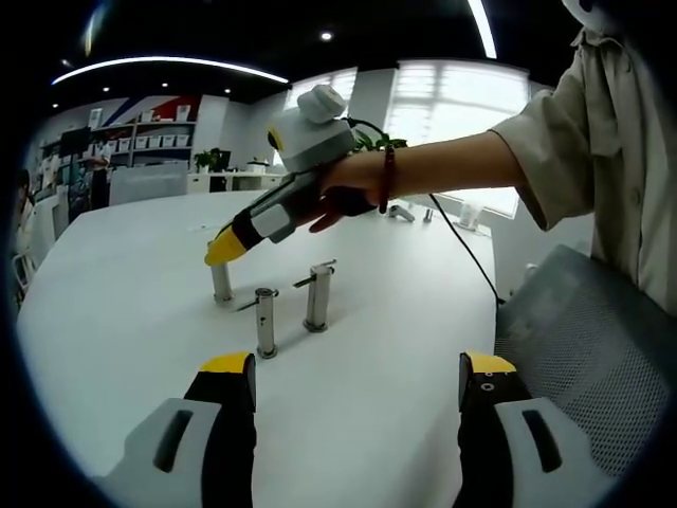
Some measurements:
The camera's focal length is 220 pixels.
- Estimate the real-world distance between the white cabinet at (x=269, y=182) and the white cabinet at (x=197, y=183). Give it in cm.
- approx. 114.2 centimetres
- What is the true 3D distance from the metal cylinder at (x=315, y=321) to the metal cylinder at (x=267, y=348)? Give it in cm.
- approx. 6.0 centimetres
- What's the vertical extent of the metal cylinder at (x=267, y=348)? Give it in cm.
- approx. 6.3 centimetres
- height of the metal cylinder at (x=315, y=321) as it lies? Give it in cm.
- approx. 6.5 centimetres
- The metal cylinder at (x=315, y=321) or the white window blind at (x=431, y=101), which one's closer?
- the metal cylinder
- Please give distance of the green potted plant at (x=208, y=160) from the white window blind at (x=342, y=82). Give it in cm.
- approx. 240.1 centimetres
